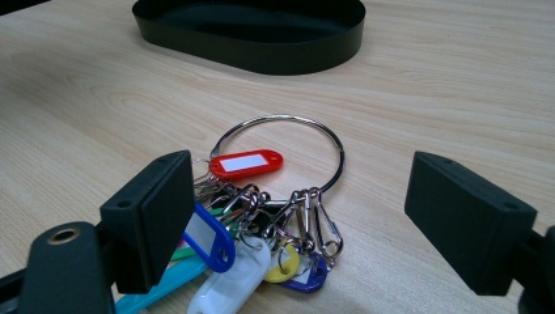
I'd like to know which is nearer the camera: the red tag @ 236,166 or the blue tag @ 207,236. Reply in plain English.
Closer: the blue tag
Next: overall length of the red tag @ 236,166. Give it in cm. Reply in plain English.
About 4.6 centimetres, I think.
